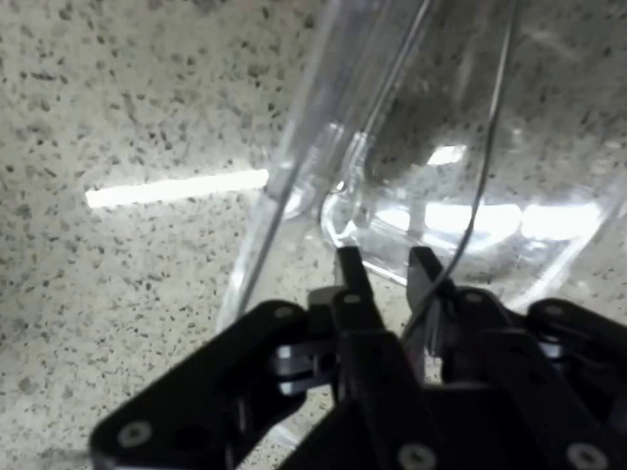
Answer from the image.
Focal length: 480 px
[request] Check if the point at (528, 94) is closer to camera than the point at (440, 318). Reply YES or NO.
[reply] NO.
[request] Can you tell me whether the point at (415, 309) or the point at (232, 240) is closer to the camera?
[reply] point at (415, 309)
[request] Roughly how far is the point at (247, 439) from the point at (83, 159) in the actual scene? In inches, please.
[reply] 5.0
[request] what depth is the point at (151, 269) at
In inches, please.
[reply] 8.1
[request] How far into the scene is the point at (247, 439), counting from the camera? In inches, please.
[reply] 4.1
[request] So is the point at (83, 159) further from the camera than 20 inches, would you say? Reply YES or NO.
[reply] NO.
